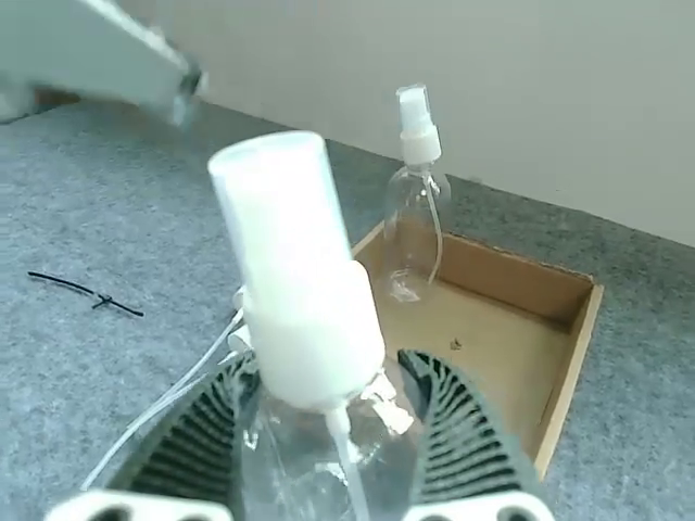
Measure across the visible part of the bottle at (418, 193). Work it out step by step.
Real size ~ 4.0 cm
Edges: (387, 193), (450, 193)
Size in pixels = 450 - 387 = 63 px
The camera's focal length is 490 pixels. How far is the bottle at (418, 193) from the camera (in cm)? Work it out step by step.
Distance = focal length * real size / size in pixels = 490 * 4.0 / 63 = 31.1 cm
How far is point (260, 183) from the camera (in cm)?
8.0
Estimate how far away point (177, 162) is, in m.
0.517
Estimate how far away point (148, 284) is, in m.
0.363
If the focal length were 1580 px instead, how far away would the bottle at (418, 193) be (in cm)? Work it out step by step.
Distance = focal length * real size / size in pixels = 1580 * 4.0 / 63 = 100.3 cm
